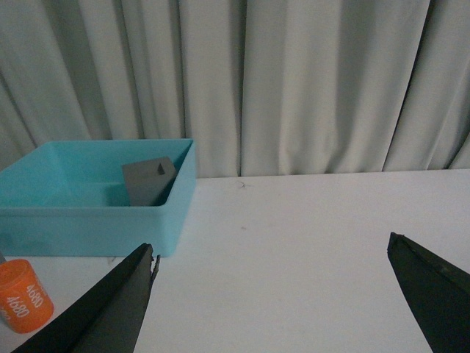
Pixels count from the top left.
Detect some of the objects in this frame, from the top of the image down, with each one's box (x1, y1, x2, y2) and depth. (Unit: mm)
- gray curtain: [0, 0, 470, 176]; 536 mm
- dark gray foam block: [122, 157, 177, 206]; 492 mm
- orange cylinder: [0, 259, 54, 333]; 334 mm

